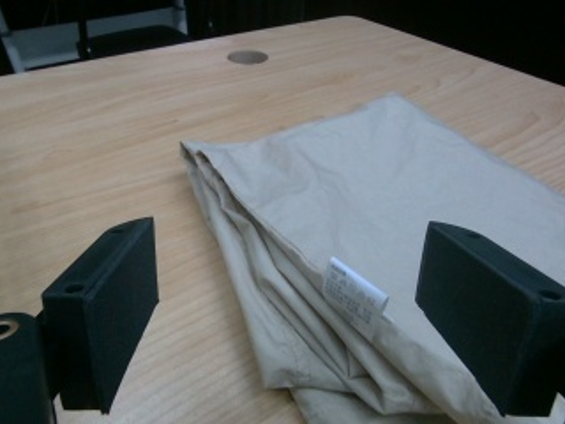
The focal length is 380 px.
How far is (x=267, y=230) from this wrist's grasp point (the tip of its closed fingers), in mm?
71

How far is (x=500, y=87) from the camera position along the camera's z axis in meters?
0.430

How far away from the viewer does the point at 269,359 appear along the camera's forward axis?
154mm

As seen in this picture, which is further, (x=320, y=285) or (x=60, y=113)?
(x=60, y=113)

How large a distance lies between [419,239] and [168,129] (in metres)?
0.220

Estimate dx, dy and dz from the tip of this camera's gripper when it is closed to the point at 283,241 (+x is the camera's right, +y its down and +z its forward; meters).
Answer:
(0.001, 0.006, 0.063)

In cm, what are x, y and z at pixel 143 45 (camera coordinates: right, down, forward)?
(-45.4, -54.6, 121.5)

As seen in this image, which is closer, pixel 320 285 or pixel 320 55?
pixel 320 285

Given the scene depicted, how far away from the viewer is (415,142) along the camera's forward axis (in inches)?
10.53

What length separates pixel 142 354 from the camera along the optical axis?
0.169 m

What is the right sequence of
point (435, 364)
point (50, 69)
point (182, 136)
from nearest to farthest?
point (435, 364)
point (182, 136)
point (50, 69)

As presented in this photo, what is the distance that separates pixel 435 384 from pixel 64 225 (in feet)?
0.703

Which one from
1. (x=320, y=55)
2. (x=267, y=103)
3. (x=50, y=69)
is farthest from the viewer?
(x=320, y=55)

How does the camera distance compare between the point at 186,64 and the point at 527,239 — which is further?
the point at 186,64

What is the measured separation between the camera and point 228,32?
227.8 centimetres

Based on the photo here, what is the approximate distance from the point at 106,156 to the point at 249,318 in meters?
0.193

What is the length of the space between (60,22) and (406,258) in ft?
6.612

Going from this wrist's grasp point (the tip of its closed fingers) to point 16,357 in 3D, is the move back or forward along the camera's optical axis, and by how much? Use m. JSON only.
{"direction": "back", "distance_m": 0.060}

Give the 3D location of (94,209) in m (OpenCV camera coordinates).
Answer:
(-0.122, -0.002, 0.239)

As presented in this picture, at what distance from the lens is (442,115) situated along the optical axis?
369mm

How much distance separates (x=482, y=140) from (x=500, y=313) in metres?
0.314

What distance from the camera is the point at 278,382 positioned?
6.05 inches

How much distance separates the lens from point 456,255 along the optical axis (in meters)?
0.077

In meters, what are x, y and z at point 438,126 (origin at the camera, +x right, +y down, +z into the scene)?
(0.110, -0.061, 0.282)

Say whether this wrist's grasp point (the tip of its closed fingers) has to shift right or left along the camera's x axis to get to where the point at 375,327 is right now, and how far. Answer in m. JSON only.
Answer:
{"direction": "right", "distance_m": 0.035}

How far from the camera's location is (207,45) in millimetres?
492

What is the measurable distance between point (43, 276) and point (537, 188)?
28.9 centimetres
